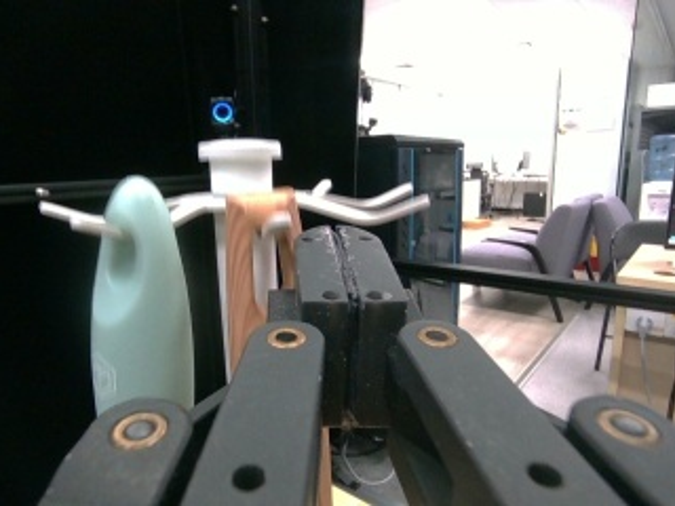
the spot at (437,70) depth beyond the spot at (136,64) (cm):
358.9
camera proximity the spot at (302,106) vs the spot at (58,294):
spot at (58,294)
sensor-to-spot at (102,207) distance (cm):
104.7
deeper of the spot at (576,367) and the spot at (133,102):
spot at (576,367)
